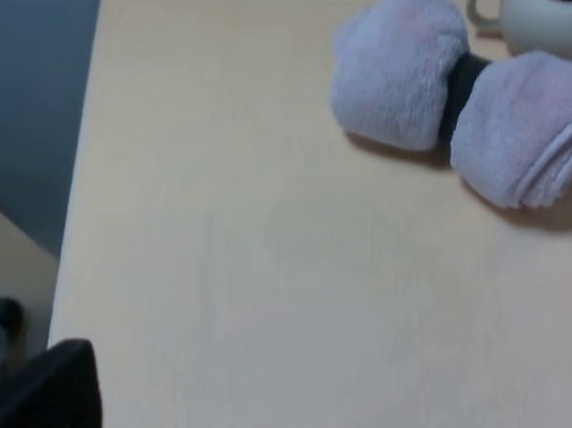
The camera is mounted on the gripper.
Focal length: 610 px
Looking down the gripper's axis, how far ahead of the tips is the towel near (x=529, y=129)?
24.8 cm
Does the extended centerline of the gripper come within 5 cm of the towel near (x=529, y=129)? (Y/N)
N
